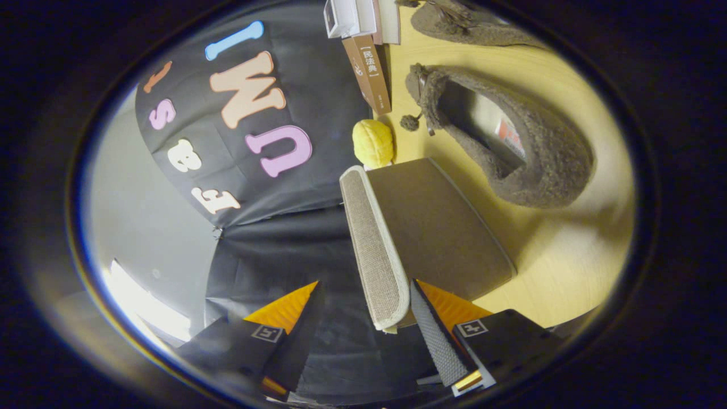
yellow ball (x, y): (372, 143)
